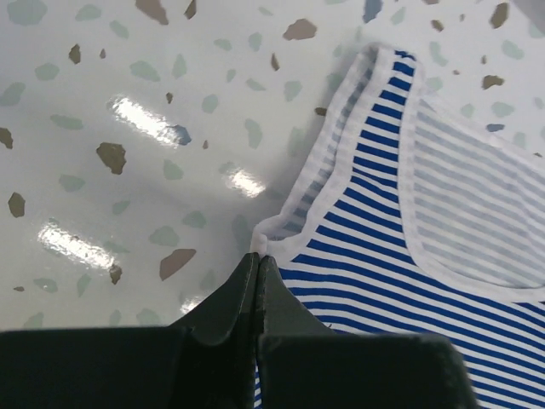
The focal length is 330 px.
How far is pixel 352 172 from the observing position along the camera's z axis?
0.223 meters

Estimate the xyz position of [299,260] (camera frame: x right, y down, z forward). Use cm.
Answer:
(1.4, 3.5, 21.7)

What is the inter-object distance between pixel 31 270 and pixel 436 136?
277 millimetres

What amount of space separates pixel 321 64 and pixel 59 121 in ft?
0.531

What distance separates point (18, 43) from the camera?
7.02 inches

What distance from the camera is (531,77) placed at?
0.254m

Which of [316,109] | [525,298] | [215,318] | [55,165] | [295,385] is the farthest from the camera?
[525,298]

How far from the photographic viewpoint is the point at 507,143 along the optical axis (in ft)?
0.837

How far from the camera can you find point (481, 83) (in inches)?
9.62

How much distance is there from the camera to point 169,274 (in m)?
0.209

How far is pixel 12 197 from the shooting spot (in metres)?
0.186

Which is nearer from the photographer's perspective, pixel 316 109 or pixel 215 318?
pixel 215 318

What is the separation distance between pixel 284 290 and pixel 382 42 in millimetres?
196

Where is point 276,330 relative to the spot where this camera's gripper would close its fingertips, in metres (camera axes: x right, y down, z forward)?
(0.008, 0.003, -0.075)

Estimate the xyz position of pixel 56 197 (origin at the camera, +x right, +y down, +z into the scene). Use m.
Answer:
(-0.128, -0.006, 0.190)

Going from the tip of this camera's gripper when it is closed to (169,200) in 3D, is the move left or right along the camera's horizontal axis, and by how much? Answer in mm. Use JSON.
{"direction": "left", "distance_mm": 59}

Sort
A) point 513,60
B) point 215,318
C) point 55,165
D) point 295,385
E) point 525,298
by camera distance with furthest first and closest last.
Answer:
point 525,298 → point 513,60 → point 55,165 → point 215,318 → point 295,385

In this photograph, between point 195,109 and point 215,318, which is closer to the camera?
point 215,318

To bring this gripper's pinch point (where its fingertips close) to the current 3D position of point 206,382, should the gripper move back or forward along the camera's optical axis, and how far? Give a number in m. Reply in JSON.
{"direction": "back", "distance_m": 0.099}

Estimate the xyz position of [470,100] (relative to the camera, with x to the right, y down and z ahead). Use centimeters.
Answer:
(14.3, -7.9, 24.4)

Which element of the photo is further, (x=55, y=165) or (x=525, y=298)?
(x=525, y=298)

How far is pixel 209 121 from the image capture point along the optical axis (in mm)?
205

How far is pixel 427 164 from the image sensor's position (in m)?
0.239

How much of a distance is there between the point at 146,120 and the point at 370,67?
0.484ft

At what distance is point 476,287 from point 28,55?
33.9cm

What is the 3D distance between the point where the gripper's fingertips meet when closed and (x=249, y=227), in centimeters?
7.1

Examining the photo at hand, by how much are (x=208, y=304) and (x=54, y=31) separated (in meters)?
0.186
